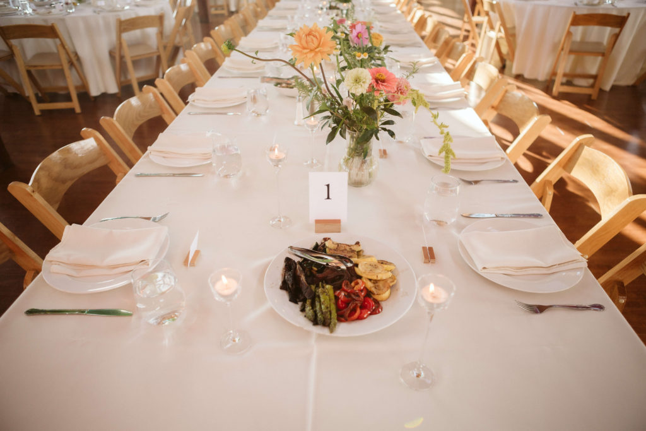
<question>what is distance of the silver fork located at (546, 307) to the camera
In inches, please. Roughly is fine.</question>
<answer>40 in</answer>
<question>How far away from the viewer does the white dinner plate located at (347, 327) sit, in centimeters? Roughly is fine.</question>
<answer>95 cm</answer>
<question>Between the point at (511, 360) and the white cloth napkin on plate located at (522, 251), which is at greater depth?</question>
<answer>the white cloth napkin on plate located at (522, 251)</answer>
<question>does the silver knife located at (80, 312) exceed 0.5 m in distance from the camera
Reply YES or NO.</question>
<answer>YES</answer>
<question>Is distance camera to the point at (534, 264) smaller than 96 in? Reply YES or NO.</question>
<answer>YES</answer>
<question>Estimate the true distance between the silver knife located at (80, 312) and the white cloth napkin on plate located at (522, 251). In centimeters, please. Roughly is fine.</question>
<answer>95 cm</answer>
